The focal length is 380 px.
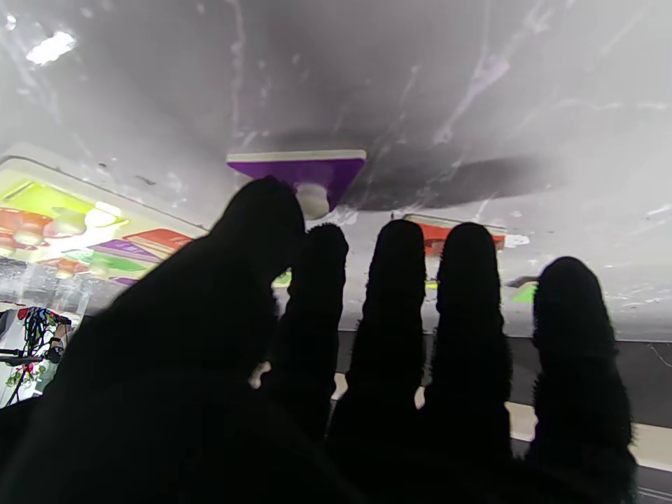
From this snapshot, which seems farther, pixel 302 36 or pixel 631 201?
pixel 631 201

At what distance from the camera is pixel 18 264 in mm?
366

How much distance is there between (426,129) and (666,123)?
5.6 cm

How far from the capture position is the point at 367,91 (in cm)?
9.0

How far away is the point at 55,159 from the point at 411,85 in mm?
134

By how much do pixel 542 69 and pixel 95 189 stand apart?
0.168 m

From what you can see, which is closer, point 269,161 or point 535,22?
point 535,22

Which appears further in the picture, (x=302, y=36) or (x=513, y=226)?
(x=513, y=226)

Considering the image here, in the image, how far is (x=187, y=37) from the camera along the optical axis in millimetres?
81

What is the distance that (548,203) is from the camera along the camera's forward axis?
0.432ft

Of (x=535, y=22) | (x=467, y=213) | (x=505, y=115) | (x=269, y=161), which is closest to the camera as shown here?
(x=535, y=22)

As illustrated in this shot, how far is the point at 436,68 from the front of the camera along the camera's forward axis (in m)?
0.082

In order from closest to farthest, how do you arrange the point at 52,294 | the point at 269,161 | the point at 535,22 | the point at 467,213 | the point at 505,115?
the point at 535,22 < the point at 505,115 < the point at 269,161 < the point at 467,213 < the point at 52,294

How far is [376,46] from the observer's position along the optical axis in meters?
0.078

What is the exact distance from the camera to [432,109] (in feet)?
0.307

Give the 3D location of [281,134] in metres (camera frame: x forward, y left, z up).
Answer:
(0.111, 0.016, 0.034)

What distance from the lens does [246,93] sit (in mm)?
96

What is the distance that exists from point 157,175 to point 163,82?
2.20 inches

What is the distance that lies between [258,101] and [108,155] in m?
0.070

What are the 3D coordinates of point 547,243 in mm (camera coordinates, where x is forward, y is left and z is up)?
(165, -92, 4)

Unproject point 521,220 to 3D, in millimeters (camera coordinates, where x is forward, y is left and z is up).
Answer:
(147, -72, 12)

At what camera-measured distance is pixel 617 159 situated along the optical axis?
0.104 m

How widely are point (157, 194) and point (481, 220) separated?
13.4cm
